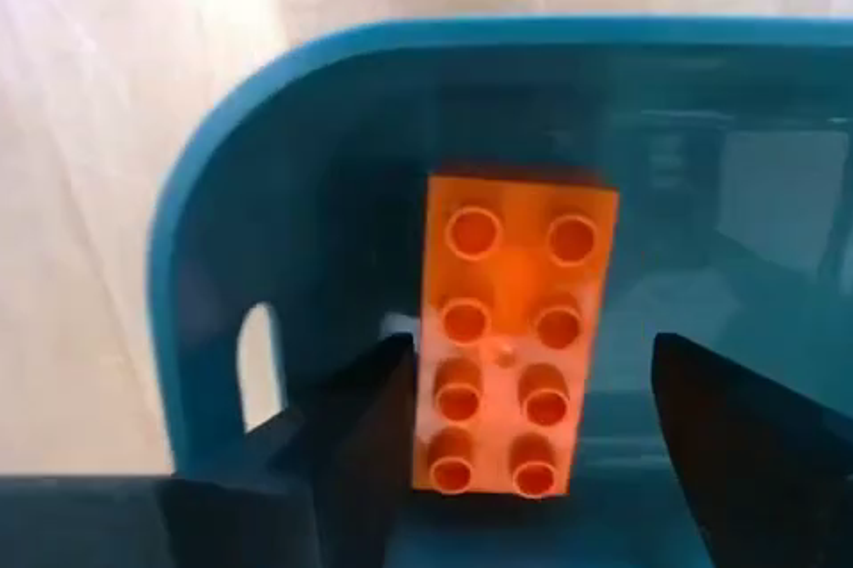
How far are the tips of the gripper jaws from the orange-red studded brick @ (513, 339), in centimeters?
1.1 cm, roughly.

